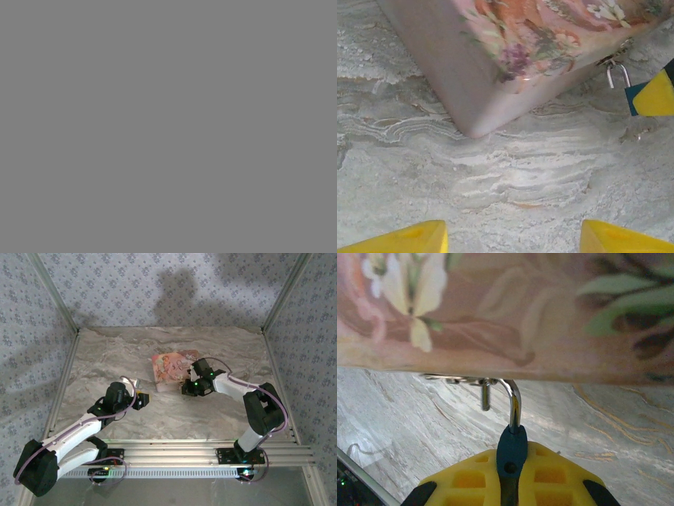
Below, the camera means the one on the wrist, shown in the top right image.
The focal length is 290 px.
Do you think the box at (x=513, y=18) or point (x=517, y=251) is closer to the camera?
the box at (x=513, y=18)
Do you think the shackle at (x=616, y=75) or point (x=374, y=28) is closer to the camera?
point (x=374, y=28)
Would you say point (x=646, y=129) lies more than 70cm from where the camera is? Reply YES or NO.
NO
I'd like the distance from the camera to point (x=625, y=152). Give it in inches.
about 10.9in
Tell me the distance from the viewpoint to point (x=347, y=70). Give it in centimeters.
about 20.7cm
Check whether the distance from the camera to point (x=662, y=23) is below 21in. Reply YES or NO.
YES
